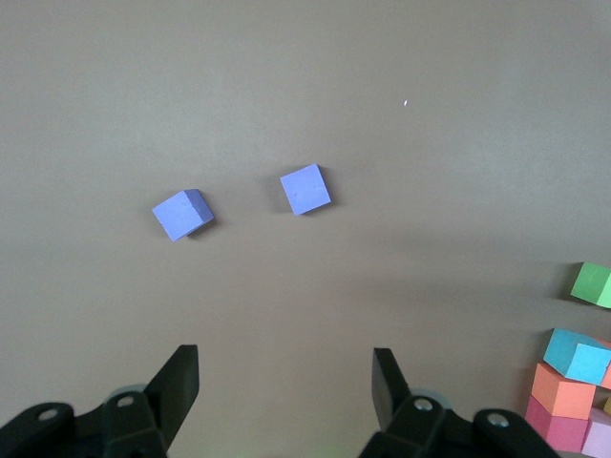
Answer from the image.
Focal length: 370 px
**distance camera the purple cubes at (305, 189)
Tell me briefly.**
556 mm.

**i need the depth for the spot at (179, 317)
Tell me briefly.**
655 mm or so.

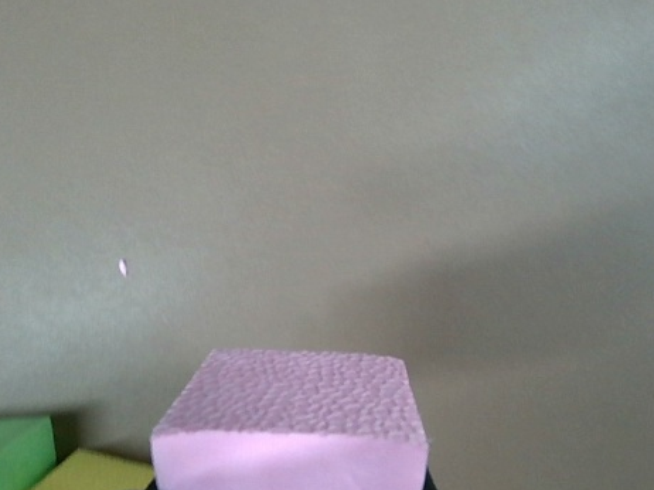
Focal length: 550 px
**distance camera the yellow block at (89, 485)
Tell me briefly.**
283 mm.

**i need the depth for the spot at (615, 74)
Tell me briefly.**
311 mm or so.

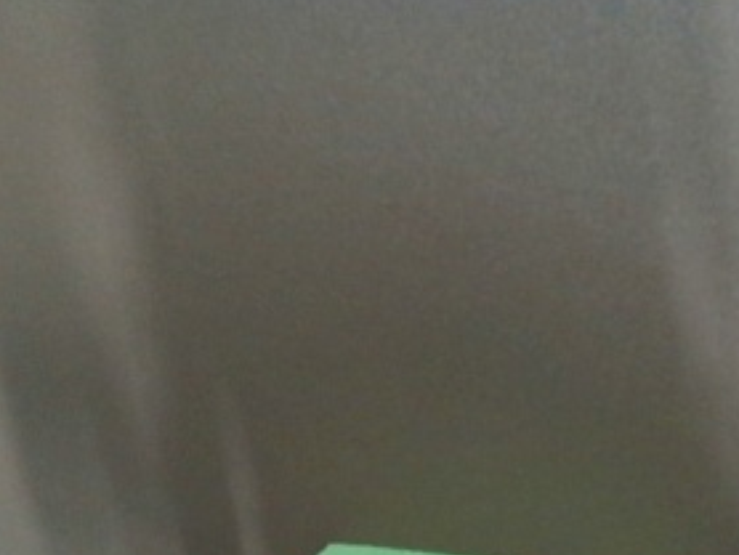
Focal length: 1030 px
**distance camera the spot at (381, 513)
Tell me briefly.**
164 mm.

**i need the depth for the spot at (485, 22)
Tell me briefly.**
150 mm or so.

